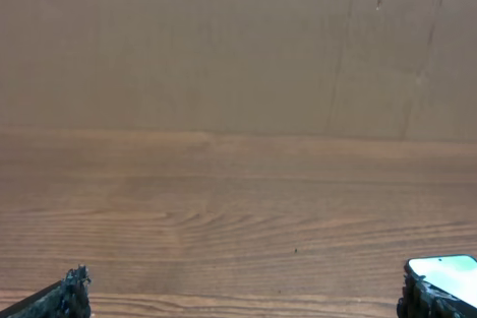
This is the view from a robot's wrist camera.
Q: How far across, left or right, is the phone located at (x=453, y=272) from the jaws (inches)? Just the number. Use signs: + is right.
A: 7.9
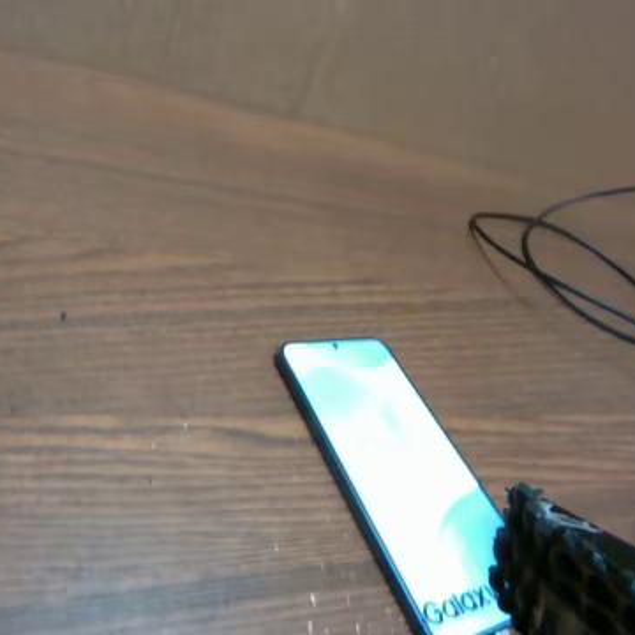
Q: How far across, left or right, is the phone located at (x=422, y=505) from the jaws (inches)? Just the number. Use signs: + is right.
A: 3.4
